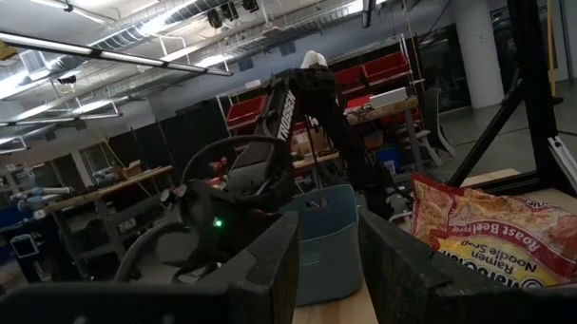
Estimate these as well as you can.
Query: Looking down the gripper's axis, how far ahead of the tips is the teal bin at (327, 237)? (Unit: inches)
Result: About 11.9 in.
